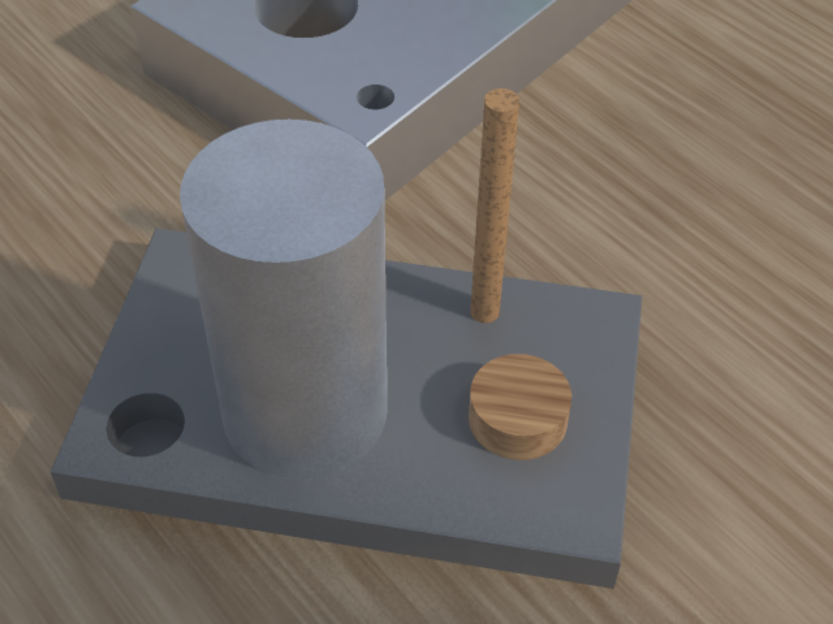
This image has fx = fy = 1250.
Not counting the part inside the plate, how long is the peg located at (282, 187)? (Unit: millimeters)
67 mm
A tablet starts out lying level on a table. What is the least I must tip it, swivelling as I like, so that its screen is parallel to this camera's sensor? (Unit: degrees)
40°
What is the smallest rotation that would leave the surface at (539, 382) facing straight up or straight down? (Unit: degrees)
0°
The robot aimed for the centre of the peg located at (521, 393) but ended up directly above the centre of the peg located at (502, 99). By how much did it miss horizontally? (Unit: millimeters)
31 mm
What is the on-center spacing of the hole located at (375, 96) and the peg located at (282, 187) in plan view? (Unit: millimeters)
89 mm
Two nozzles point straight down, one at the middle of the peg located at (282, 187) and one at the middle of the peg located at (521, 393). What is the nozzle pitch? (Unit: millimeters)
46 mm
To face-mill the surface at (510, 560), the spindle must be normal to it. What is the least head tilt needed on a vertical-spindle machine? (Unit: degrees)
90°
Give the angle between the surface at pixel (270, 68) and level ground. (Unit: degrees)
0°
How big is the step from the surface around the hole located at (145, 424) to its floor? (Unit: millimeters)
10 mm
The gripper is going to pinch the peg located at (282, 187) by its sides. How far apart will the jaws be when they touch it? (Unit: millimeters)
36 mm
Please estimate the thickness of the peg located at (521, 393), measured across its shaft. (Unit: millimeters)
21 mm
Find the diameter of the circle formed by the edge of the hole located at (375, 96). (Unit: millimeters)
10 mm
